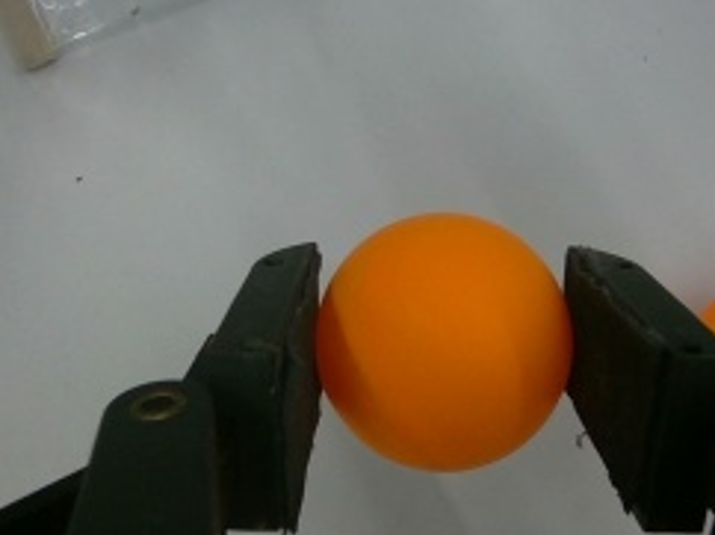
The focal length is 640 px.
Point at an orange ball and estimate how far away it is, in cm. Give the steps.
Pixel: (444, 329)
Endpoints: (353, 251), (533, 431)
Apparent span = √((533 − 353)² + (431 − 251)²) = 255 px
True span ≈ 3.4 cm
Depth = focal length × true span / apparent span = 640 × 3.4 / 255 = 8.5 cm
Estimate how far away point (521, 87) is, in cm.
18.8
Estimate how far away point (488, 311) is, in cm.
7.9
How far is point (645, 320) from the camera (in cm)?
7.5
